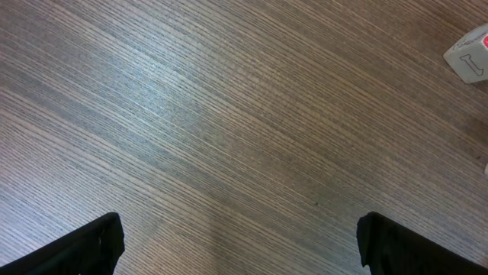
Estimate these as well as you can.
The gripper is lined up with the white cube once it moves 6.3 in to the right and 1.9 in up.
